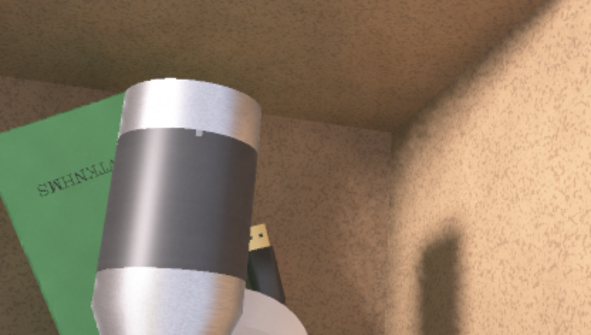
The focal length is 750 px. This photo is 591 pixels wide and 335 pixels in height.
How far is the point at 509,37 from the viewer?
288 millimetres

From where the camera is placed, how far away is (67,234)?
300 mm

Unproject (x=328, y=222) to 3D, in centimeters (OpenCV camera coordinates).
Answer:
(1.8, 2.9, 40.0)

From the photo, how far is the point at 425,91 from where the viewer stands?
0.358 metres

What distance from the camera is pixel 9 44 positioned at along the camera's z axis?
0.346m

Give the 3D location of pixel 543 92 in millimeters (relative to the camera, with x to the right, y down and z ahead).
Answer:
(88, -27, 256)

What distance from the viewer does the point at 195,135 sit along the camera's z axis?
221mm

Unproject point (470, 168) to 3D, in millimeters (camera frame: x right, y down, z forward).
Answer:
(74, 0, 309)

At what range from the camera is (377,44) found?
31.3 centimetres

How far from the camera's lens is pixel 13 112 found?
0.380 m

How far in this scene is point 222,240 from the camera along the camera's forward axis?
21.8cm

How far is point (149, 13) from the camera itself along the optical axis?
0.304m
